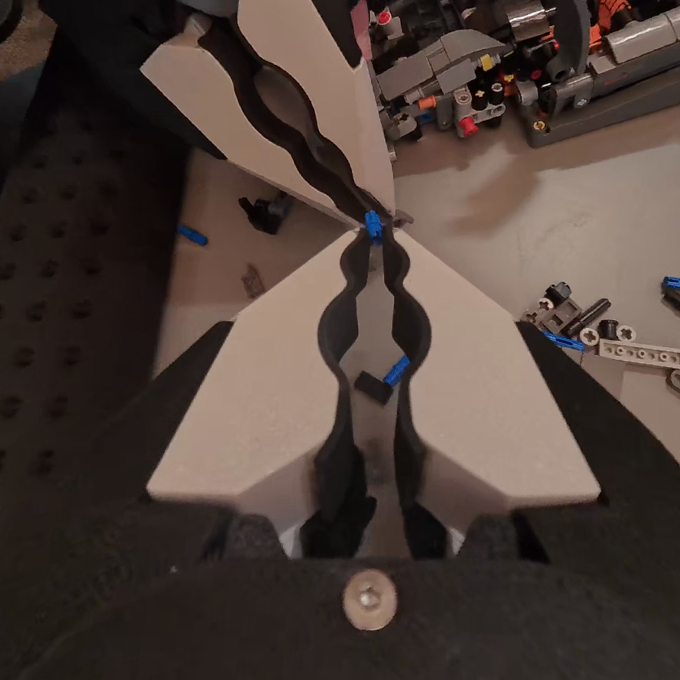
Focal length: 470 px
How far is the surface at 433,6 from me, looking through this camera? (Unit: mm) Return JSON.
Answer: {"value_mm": 210}
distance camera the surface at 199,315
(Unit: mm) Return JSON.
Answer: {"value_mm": 233}
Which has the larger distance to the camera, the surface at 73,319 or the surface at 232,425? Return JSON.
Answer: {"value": "surface at 73,319"}
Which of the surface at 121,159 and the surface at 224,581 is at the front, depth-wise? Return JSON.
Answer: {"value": "surface at 224,581"}
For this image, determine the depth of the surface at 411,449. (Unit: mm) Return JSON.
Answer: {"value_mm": 74}
